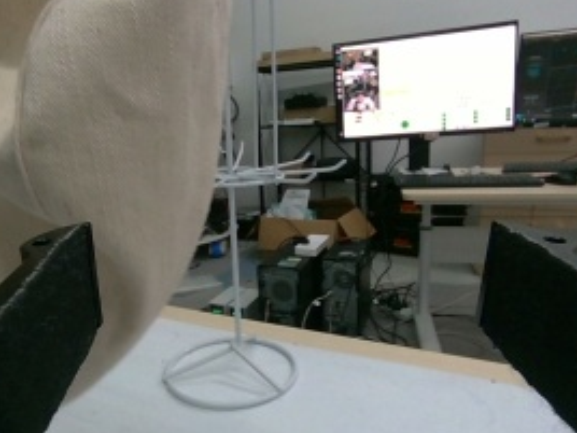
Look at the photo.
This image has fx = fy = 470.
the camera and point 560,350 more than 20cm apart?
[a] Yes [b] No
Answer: b
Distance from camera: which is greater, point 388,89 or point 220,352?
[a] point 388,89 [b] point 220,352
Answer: a
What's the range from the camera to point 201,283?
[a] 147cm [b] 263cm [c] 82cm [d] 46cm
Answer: b
